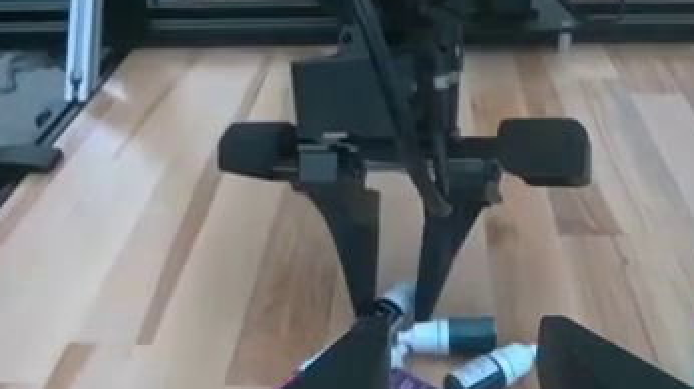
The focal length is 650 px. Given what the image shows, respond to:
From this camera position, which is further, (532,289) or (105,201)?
(105,201)

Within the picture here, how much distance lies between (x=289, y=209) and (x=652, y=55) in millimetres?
378

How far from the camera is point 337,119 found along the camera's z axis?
0.901 feet

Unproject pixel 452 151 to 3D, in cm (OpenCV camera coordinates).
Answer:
(5.1, -2.0, 30.9)

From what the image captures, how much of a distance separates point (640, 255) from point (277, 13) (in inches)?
17.32

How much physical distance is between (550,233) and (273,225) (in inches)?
6.74

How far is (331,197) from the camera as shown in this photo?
0.325 metres

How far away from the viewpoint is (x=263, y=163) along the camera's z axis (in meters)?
0.335

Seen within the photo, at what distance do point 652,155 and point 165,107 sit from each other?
384mm

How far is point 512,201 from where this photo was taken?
416 millimetres

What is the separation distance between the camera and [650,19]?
60.8 cm

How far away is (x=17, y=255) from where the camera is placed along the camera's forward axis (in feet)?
1.333

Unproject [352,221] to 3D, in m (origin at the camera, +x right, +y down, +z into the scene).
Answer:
(0.003, 0.014, 0.330)

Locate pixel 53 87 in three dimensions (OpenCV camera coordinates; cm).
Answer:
(-25.3, -9.2, 59.3)

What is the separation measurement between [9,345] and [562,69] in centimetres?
46.7

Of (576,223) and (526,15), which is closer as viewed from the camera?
(576,223)

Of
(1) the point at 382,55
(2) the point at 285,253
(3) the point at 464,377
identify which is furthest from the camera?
(2) the point at 285,253

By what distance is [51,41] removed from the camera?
65.9cm

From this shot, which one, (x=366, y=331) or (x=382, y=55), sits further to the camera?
(x=382, y=55)

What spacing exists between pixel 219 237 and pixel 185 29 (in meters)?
0.319

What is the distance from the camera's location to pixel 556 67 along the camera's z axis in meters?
0.573

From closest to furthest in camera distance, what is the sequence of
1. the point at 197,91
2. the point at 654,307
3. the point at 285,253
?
the point at 654,307 < the point at 285,253 < the point at 197,91

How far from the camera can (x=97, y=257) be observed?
1.315ft
